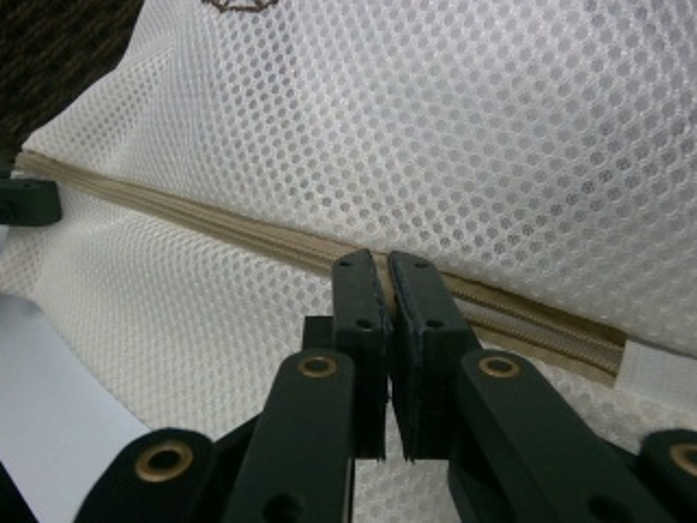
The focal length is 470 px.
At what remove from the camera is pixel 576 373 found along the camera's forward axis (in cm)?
9.5

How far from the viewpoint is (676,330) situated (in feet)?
0.291

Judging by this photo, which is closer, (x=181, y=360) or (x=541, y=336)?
(x=541, y=336)

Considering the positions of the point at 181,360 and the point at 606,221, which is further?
the point at 181,360

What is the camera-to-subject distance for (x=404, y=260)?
99mm

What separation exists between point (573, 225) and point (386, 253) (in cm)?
4.0

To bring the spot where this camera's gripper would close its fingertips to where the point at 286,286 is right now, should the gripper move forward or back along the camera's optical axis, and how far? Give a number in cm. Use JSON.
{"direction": "forward", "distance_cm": 2.1}

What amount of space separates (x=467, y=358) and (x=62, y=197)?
0.224 metres

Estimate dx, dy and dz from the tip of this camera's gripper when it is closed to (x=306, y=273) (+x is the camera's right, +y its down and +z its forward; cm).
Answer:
(-1.8, -0.5, 1.6)

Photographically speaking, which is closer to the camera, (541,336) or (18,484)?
(541,336)

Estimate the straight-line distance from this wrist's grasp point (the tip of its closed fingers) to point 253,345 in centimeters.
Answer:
4.7

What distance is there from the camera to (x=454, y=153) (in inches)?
4.16

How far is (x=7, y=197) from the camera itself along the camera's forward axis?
0.214 meters

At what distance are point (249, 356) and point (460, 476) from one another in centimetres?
8.3

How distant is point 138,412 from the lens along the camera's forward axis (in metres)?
0.169

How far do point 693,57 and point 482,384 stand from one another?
0.243 ft

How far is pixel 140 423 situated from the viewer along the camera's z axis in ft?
0.575

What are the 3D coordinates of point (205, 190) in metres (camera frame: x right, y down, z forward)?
(-0.051, -0.025, 0.168)

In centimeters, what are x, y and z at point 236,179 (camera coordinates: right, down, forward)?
(-3.8, -2.8, 15.9)

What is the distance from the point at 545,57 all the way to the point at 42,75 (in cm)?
28.5

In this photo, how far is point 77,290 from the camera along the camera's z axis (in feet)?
0.676

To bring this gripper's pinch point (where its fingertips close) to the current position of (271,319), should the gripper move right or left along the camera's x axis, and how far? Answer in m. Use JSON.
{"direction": "left", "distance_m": 0.029}

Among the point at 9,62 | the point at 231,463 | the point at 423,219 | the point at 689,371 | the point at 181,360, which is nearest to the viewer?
the point at 231,463

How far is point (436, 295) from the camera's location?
3.32 inches

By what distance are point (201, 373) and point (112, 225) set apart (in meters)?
0.085

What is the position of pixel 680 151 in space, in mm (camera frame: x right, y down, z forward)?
(65, -21, 93)

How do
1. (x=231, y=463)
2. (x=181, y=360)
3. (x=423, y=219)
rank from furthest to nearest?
(x=181, y=360), (x=423, y=219), (x=231, y=463)
